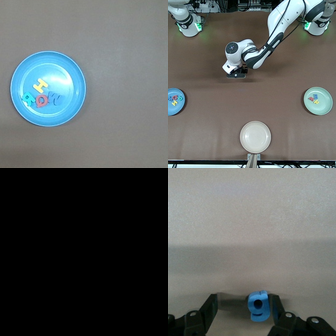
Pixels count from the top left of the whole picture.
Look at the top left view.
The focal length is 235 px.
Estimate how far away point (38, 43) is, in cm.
62.9
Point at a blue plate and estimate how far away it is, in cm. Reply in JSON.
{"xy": [69, 71], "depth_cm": 62.5}
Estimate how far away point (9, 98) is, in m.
0.639
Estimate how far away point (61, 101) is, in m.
0.632
